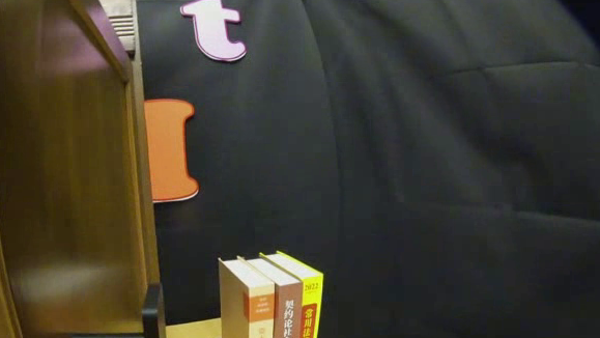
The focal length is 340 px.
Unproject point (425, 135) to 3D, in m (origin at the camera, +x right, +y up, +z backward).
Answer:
(0.403, 0.132, -0.988)

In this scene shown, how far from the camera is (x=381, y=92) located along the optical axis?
111.5cm

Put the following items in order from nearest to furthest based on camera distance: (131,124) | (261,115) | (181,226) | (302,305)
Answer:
(131,124) < (302,305) < (181,226) < (261,115)

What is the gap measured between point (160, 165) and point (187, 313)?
21.18 inches

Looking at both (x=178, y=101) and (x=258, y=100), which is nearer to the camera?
(x=178, y=101)

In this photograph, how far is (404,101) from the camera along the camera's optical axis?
3.436 ft

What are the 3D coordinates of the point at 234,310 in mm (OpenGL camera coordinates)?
(-105, -289, -542)

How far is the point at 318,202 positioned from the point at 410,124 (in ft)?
1.465

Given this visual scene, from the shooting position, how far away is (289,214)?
1101mm

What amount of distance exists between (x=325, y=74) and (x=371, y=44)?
0.244 meters

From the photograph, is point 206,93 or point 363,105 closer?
point 206,93

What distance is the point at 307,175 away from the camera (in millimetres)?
1150

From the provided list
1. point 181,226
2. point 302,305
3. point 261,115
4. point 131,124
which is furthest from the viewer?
point 261,115

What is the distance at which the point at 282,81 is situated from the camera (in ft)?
3.751

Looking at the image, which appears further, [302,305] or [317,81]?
[317,81]

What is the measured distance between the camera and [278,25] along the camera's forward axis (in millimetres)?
1186

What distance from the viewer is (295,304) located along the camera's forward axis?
19.15 inches

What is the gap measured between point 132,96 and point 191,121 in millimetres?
641

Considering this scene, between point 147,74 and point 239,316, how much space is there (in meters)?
0.797

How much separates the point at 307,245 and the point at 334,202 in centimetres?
19.9

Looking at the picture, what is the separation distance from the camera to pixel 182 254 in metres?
0.908

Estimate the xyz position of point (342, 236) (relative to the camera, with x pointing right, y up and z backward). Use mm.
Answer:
(167, -271, -1216)

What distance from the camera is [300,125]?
45.50 inches
